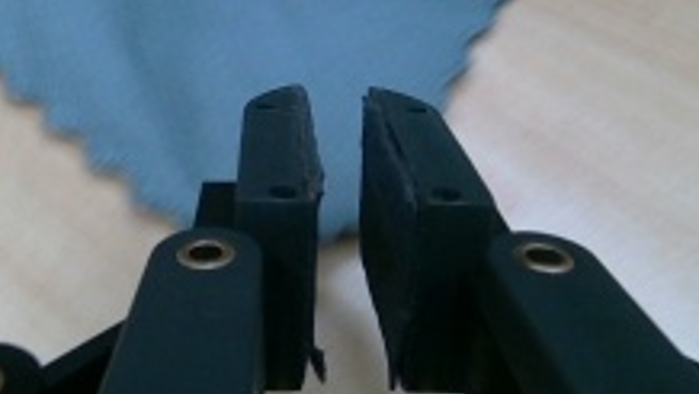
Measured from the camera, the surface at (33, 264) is 12.5 cm away.
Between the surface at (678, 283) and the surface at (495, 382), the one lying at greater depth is the surface at (678, 283).
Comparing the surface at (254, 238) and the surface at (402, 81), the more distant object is the surface at (402, 81).
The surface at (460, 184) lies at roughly 7.6 cm from the camera.
